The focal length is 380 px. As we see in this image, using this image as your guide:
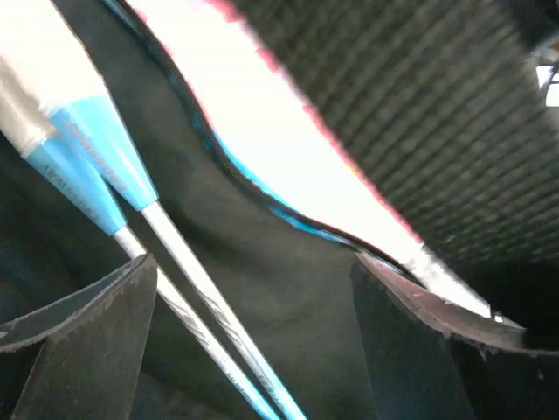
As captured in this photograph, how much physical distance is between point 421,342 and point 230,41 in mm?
245

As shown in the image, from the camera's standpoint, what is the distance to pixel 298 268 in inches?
10.57

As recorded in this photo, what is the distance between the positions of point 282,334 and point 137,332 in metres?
0.168

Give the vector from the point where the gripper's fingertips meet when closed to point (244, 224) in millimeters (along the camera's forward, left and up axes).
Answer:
(108, 14, 9)

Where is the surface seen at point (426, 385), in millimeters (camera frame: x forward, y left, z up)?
(83, -32, -38)

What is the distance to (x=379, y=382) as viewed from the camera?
0.114 m

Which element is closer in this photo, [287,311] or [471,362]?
[471,362]

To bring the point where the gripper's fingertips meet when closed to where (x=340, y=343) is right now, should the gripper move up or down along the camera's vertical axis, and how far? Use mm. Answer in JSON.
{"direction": "down", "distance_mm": 80}

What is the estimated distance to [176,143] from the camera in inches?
9.83

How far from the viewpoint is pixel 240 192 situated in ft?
0.852

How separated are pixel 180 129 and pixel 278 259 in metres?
0.111

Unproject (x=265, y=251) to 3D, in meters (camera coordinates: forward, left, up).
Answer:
(0.261, 0.010, -0.029)

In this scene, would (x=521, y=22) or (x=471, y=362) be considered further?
(x=521, y=22)

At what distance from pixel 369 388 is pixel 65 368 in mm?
261

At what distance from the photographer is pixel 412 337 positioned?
0.090m

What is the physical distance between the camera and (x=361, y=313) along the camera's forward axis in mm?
132

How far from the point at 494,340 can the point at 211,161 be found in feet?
0.704

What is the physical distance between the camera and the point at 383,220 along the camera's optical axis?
0.286m

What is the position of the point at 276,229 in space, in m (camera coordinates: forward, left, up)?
(0.264, 0.003, -0.014)

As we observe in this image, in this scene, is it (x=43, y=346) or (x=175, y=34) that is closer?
(x=43, y=346)

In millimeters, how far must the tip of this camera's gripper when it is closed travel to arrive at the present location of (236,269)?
114

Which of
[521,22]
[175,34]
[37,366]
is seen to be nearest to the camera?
[37,366]

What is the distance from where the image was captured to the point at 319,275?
27.4cm

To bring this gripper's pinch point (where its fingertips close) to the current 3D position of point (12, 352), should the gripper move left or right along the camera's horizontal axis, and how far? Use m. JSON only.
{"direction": "left", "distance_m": 0.032}

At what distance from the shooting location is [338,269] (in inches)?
10.91

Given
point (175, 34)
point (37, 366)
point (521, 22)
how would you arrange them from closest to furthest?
point (37, 366), point (175, 34), point (521, 22)

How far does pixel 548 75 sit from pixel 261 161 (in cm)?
30.3
